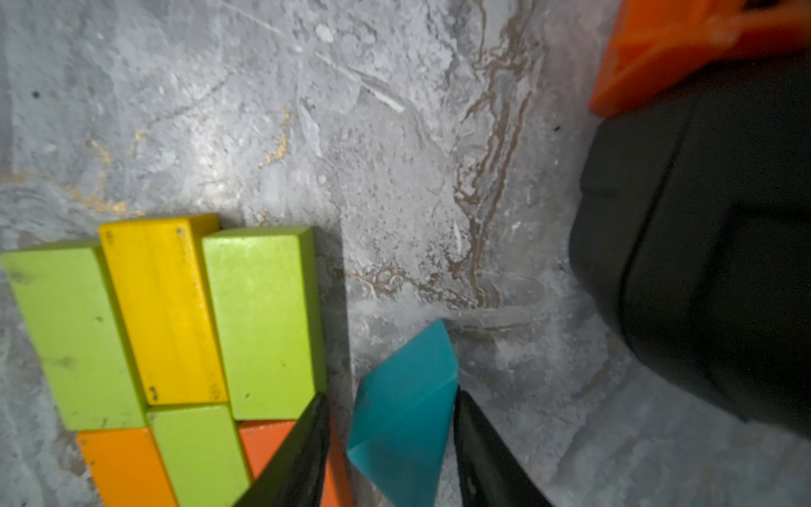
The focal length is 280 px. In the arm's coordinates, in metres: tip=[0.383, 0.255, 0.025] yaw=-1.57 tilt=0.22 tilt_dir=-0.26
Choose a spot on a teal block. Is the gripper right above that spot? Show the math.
Teal block: at (406, 393)
Where the gripper would land: (394, 409)
Gap right in the image ~ 0.003 m
Gap up in the image ~ 0.011 m
Image right, in the arm's axes = (cos(yaw), sin(yaw)) = (cos(-1.57), sin(-1.57)) = (0.001, -1.000)
Image up, in the arm's axes = (-sin(yaw), cos(yaw)) = (1.000, 0.001)
Move = gap right * image right + gap up * image up = 0.003 * (0.001, -1.000) + 0.011 * (1.000, 0.001) = (0.011, -0.003) m
Target = tip + move = (0.383, 0.255) + (0.011, -0.003) = (0.394, 0.252) m
Length of the move = sqrt(0.011**2 + (-0.003)**2) = 0.011 m
Lined up (within 0.02 m)? 0.011 < 0.02, so yes
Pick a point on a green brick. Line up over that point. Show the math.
Green brick: at (260, 261)
Where the gripper would land: (394, 409)
Gap right in the image ~ -0.040 m
Gap up in the image ~ 0.048 m
Image right, in the arm's axes = (cos(yaw), sin(yaw)) = (cos(-1.57), sin(-1.57)) = (0.001, -1.000)
Image up, in the arm's axes = (-sin(yaw), cos(yaw)) = (1.000, 0.001)
Move = gap right * image right + gap up * image up = -0.040 * (0.001, -1.000) + 0.048 * (1.000, 0.001) = (0.048, 0.040) m
Target = tip + move = (0.383, 0.255) + (0.048, 0.040) = (0.431, 0.295) m
Length of the move = sqrt(0.048**2 + 0.040**2) = 0.062 m
Lined up to begin with (within 0.02 m)? 0.062 >= 0.02, so no
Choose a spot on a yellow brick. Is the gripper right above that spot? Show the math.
Yellow brick: at (153, 252)
Where the gripper would land: (394, 409)
Gap right in the image ~ -0.071 m
Gap up in the image ~ 0.050 m
Image right, in the arm's axes = (cos(yaw), sin(yaw)) = (cos(-1.57), sin(-1.57)) = (0.001, -1.000)
Image up, in the arm's axes = (-sin(yaw), cos(yaw)) = (1.000, 0.001)
Move = gap right * image right + gap up * image up = -0.071 * (0.001, -1.000) + 0.050 * (1.000, 0.001) = (0.050, 0.071) m
Target = tip + move = (0.383, 0.255) + (0.050, 0.071) = (0.433, 0.326) m
Length of the move = sqrt(0.050**2 + 0.071**2) = 0.087 m
Lined up (within 0.02 m)? 0.087 >= 0.02, so no
